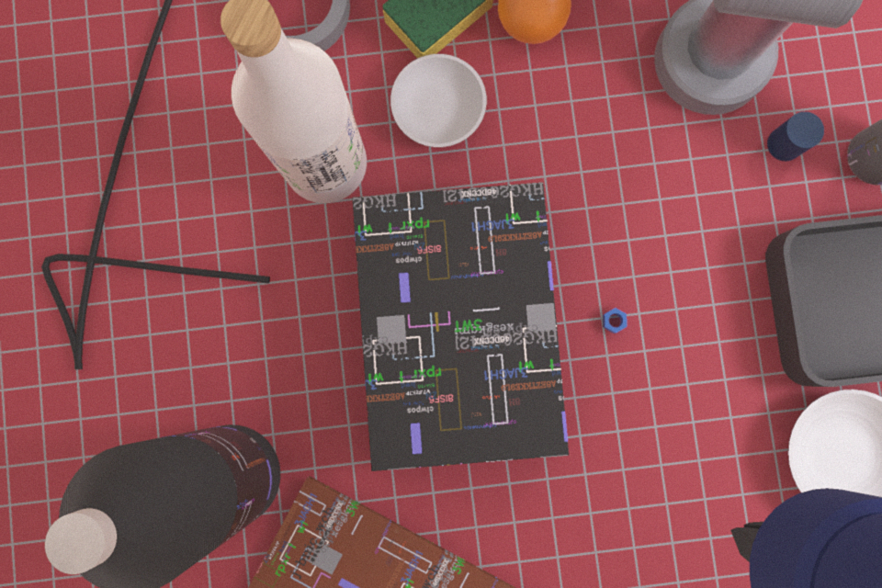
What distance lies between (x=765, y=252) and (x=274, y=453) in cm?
47.0

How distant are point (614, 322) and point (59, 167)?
519mm

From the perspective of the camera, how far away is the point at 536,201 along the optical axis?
690mm

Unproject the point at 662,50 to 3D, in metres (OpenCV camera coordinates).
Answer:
(0.195, -0.215, 0.739)

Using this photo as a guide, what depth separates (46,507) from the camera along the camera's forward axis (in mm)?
730

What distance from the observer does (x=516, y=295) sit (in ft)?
2.239

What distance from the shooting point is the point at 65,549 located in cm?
42.3

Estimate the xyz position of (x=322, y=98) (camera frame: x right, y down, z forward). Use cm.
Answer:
(-7.9, -12.9, 55.6)

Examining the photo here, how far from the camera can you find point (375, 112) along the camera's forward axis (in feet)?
2.514

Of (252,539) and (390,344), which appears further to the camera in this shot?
(252,539)

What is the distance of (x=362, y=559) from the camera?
2.344ft

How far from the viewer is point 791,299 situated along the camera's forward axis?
0.706m

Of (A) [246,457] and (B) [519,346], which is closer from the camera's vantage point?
(A) [246,457]

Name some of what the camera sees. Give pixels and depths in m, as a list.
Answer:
- box (458, 327): 0.680 m

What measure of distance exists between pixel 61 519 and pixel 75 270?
0.379 meters

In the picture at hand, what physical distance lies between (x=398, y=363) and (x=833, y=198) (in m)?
0.421

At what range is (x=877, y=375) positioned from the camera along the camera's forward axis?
70.5 centimetres

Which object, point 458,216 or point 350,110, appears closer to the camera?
point 350,110
